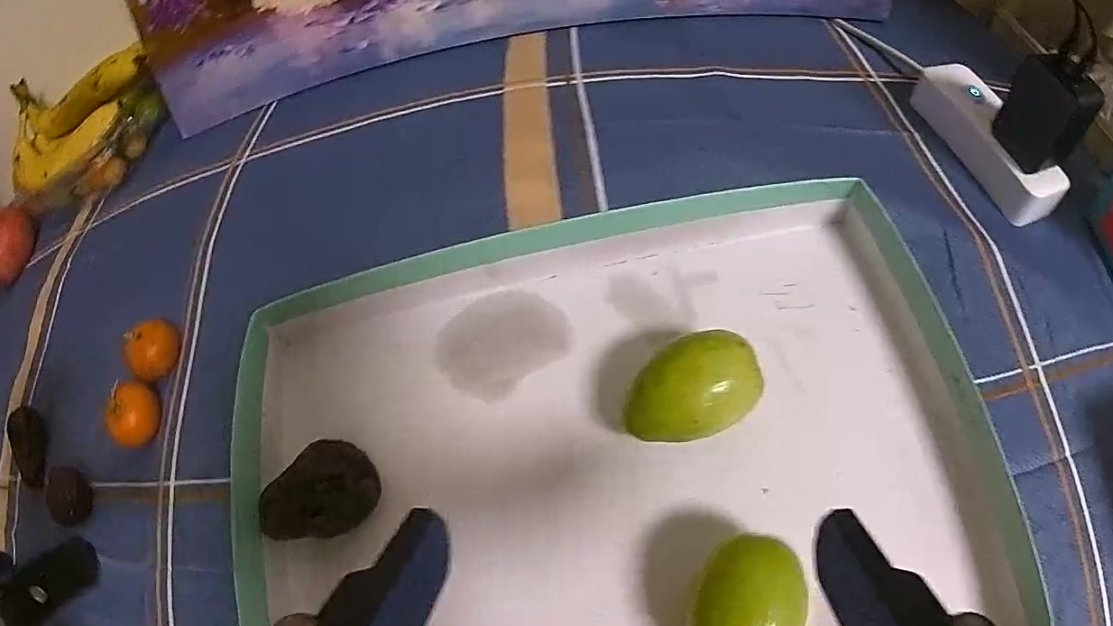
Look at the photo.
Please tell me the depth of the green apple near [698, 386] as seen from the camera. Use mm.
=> ~185mm.
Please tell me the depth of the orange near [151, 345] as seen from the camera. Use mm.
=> ~214mm.
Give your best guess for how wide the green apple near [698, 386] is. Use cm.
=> ~3.5cm.
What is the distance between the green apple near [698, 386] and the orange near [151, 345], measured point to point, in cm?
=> ~28.0cm.
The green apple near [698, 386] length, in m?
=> ~0.049m.
